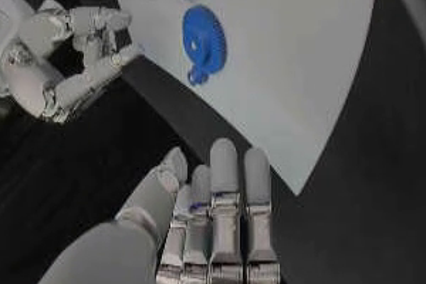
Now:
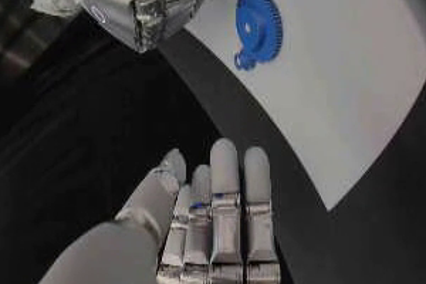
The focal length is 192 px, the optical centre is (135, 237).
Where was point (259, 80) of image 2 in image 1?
[213, 90]
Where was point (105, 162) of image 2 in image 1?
[87, 197]
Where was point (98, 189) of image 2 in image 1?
[83, 224]
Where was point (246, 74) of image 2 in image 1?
[201, 88]
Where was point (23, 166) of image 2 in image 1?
[9, 213]
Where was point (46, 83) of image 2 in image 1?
[23, 128]
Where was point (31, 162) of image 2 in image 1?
[17, 208]
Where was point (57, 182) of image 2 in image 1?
[43, 224]
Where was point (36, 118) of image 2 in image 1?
[17, 164]
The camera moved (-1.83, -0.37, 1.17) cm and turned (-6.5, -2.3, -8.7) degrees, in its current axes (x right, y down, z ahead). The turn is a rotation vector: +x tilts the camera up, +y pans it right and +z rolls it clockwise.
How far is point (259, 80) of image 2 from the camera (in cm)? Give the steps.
Match in image 1: (213, 90)
Lens distortion: too large to triangulate
Depth by eye ≈ 17.6 cm
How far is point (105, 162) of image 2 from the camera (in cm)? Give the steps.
Match in image 1: (87, 197)
Lens distortion: too large to triangulate
Depth by eye ≈ 81.3 cm
